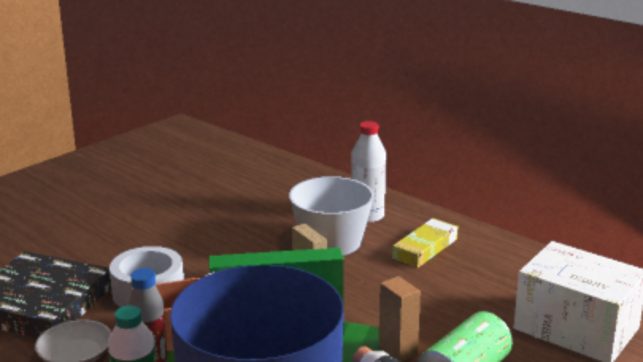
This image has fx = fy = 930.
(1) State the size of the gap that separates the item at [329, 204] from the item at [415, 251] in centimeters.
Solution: ~6 cm.
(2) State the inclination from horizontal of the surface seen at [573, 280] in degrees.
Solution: ~1 deg.
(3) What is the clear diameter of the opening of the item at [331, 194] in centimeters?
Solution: ~13 cm.
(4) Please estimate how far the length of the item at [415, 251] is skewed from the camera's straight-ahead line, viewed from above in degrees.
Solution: ~38 deg.
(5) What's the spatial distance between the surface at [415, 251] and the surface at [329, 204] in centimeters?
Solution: ~18 cm.
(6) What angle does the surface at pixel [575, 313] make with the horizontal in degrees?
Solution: ~90 deg.
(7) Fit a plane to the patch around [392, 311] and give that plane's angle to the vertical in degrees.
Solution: ~0 deg.
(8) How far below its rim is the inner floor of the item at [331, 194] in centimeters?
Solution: ~8 cm.
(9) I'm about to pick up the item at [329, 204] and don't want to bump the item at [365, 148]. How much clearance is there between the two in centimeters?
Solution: ~2 cm.
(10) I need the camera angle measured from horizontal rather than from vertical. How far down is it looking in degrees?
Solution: ~25 deg.
